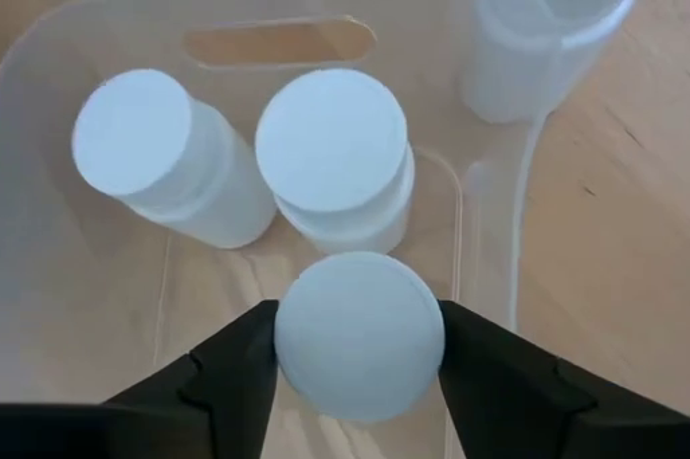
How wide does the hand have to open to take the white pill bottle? Approx. 36 millimetres
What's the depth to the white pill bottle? Approx. 93 millimetres
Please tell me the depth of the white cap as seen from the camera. Approx. 95 millimetres
